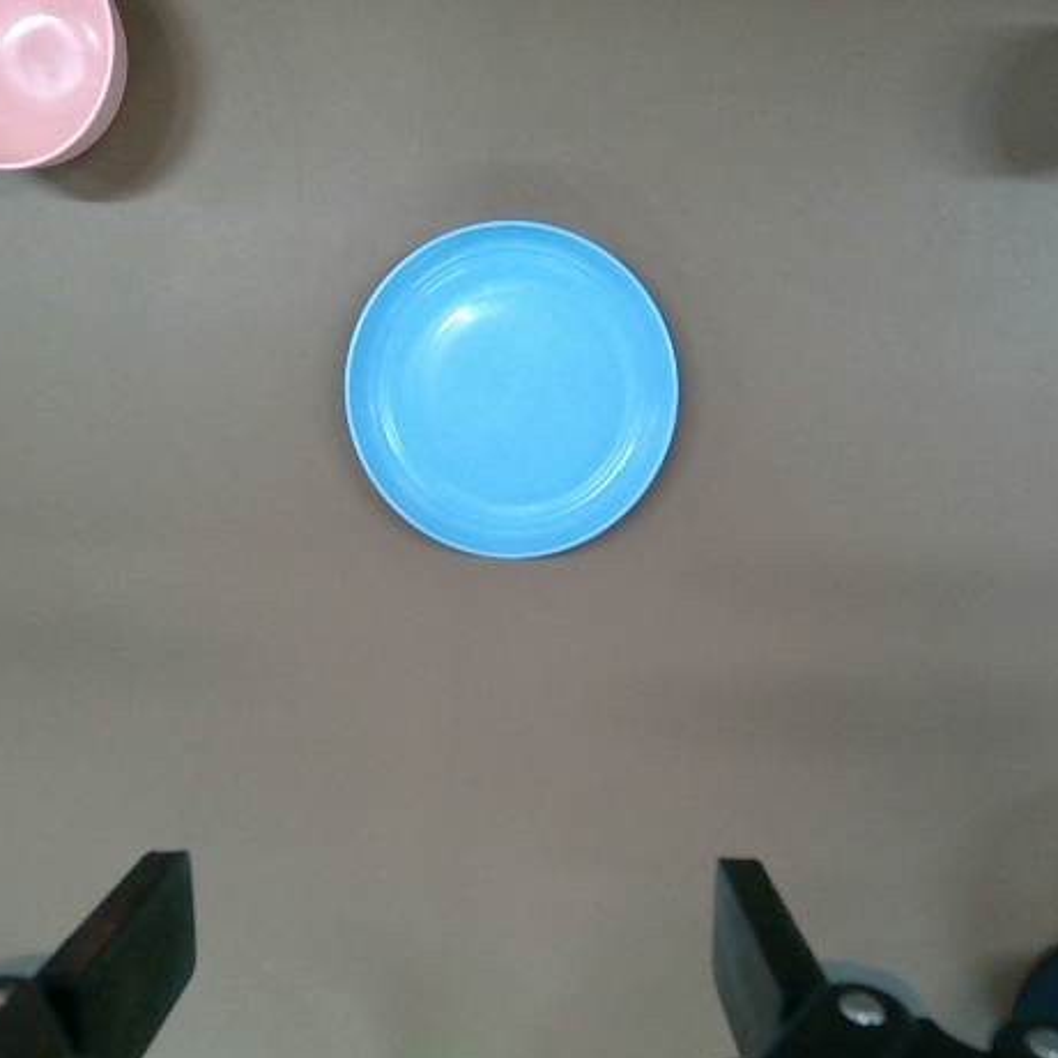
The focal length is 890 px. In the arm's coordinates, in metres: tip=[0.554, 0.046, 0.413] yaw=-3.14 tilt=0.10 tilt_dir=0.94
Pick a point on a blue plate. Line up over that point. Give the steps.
Blue plate: pixel (511, 373)
Where the gripper would land: (536, 524)
Gap right in the picture: about -0.015 m
Gap up in the picture: about 0.092 m
Picture right, in the arm's axes = (cos(yaw), sin(yaw)) = (cos(-3.14), sin(-3.14)) = (-1.000, -0.002)
Picture up, in the arm's axes = (-sin(yaw), cos(yaw)) = (0.002, -1.000)
Move = gap right * picture right + gap up * picture up = -0.015 * (-1.000, -0.002) + 0.092 * (0.002, -1.000) = (0.015, -0.092) m
Goal = tip + move = (0.554, 0.046) + (0.015, -0.092) = (0.569, -0.046) m
Length of the move = sqrt(0.015^2 + (-0.092)^2) = 0.093 m
Lined up to begin with (within 0.02 m)? 0.093 >= 0.02, so no
